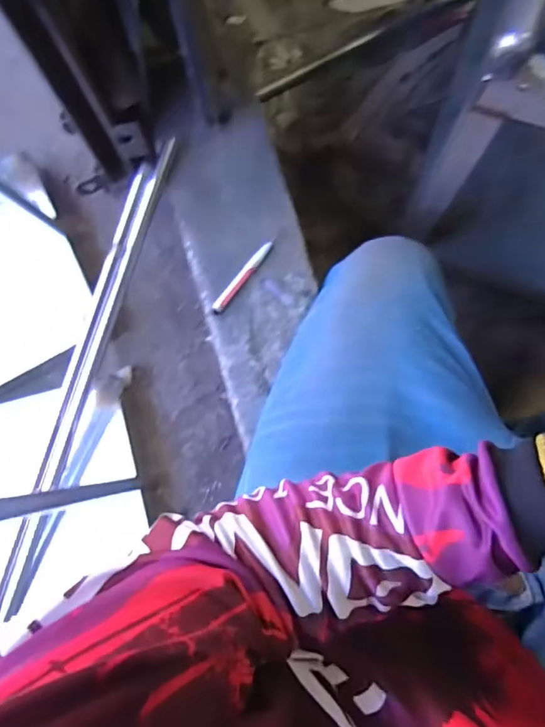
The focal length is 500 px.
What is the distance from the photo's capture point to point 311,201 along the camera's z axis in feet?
3.304

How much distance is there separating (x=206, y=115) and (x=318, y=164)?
44.1 cm

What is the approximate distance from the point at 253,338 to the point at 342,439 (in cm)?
20.2

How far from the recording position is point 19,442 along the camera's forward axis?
785mm

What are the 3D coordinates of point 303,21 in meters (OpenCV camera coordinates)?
(0.067, -0.732, 1.061)

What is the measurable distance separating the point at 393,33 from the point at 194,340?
32.58 inches

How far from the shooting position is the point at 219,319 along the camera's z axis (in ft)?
1.980

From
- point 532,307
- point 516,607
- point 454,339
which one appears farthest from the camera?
point 532,307

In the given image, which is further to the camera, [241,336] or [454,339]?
[241,336]

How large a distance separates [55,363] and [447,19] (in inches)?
39.92

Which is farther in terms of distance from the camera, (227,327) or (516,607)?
(227,327)

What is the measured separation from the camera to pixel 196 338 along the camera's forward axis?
0.705 meters

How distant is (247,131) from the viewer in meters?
0.634

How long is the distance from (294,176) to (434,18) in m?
0.438

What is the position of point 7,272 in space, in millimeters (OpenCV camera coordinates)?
(-387, -134, 725)

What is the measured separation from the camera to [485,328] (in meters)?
1.012

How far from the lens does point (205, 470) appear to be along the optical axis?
2.240 feet

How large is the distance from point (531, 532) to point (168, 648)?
0.548 feet

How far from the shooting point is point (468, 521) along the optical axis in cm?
23.9

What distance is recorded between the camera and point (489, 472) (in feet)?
0.792

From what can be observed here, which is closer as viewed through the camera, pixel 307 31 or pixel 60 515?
pixel 60 515

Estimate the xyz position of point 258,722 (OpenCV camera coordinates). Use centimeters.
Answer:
(-0.6, 14.1, 19.5)

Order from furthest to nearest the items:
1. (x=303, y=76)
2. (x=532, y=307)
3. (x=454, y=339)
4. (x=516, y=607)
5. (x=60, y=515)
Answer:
(x=303, y=76)
(x=532, y=307)
(x=60, y=515)
(x=454, y=339)
(x=516, y=607)
